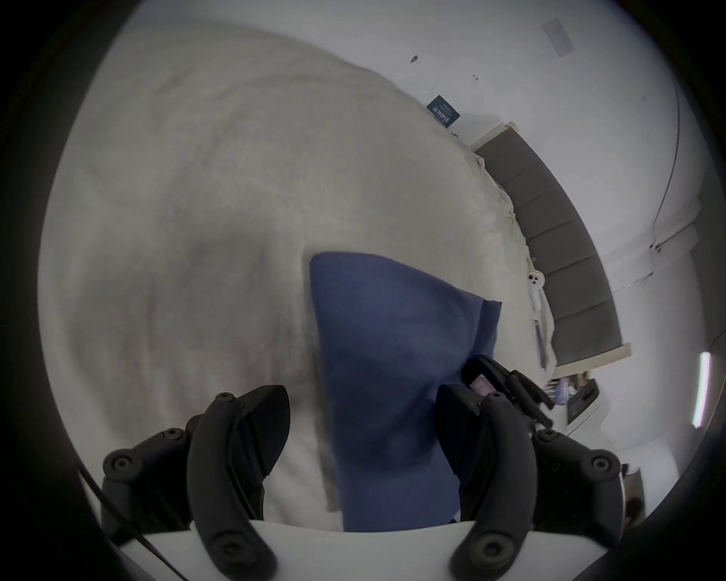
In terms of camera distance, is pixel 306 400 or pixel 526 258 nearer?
pixel 306 400

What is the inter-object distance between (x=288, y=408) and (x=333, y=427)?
3.1cm

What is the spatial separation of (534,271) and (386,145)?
0.622 metres

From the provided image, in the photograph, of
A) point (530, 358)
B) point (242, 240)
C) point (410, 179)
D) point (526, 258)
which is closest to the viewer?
point (242, 240)

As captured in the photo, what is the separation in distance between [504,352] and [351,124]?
41.5cm

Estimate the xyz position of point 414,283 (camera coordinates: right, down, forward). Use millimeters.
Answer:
(41, -6, 168)

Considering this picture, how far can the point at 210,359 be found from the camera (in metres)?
0.080

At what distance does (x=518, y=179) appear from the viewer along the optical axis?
70.5 centimetres

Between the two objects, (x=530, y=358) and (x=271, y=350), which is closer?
(x=271, y=350)

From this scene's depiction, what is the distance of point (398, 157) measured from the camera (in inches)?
10.40

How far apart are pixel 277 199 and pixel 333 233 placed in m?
0.047

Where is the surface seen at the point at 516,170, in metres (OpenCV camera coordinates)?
(0.698, -0.555, 0.714)

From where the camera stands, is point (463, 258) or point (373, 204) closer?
point (373, 204)

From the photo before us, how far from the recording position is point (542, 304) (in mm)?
561

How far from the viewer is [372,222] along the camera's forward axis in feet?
0.601

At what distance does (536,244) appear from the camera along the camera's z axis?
0.633 metres

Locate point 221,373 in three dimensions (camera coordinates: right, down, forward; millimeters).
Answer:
(-66, 39, 81)

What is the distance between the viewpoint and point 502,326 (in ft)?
1.037

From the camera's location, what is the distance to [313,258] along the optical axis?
5.25 inches

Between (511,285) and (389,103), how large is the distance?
52.3 cm

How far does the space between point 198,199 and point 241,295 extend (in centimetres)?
6.6

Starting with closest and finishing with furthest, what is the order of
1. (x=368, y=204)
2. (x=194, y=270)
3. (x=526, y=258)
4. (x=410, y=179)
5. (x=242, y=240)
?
(x=194, y=270), (x=242, y=240), (x=368, y=204), (x=410, y=179), (x=526, y=258)

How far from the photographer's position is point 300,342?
11.3 centimetres
